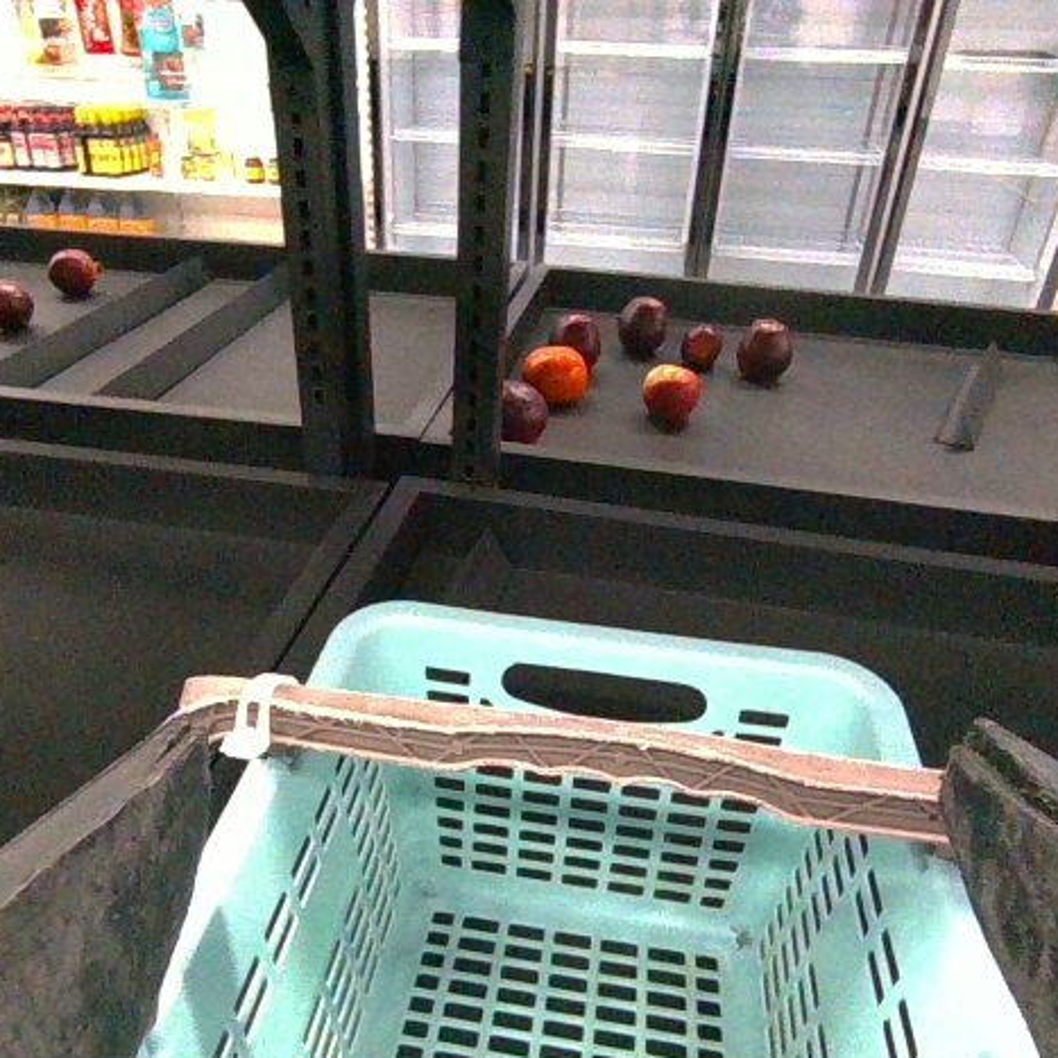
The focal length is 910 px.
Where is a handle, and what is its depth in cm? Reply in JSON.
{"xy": [719, 773], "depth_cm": 23.7}
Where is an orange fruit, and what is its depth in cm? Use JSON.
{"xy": [558, 374], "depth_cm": 120.6}
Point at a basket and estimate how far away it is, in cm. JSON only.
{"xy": [764, 676], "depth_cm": 46.0}
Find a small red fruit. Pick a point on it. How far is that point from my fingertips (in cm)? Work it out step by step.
Where the fingertips would meet: pixel (569, 745), depth ≈ 10.2 cm
Small red fruit: pixel (671, 397), depth ≈ 117.9 cm
Ahead = object depth − fingertip depth = 117.9 − 10.2 = 107.7 cm
Right of the fingertips ≈ 22.8 cm
Down from the fingertips ≈ -22.6 cm
Total distance = √(ahead² + right² + down²) = √(107.7² + 22.8² + (-22.6)²) = 112.4 cm
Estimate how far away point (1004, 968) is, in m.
0.090
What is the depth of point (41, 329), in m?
1.406
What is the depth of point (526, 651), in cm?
48.6
